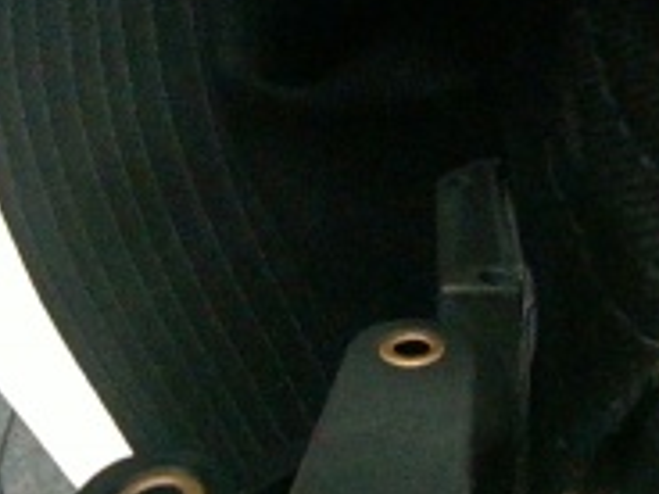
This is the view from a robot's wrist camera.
Estimate the distance between the camera and the spot at (431, 341). Give it in centimetres.
7.8 centimetres.
Looking at this photo, what's the depth of the spot at (359, 409) (centimetres)?
6.9 centimetres.
From this vantage point, how far off is the spot at (392, 359) (centimetres)?
7.6 centimetres.
Let me know the depth of the spot at (628, 452). Give it in centimetres.
7.8 centimetres.
Where along the depth axis is the spot at (513, 352), counting from the camera (centimetres)?
7.9 centimetres.
Would you say the spot at (453, 381) lies more than 12 centimetres from where the camera is? Return a boolean.
False
Based on this photo, what's the distance between the spot at (617, 477) and the spot at (513, 352) (centimetres)?
1.8 centimetres.
please estimate depth for the spot at (617, 477)
Give it in centimetres.
8.1 centimetres.
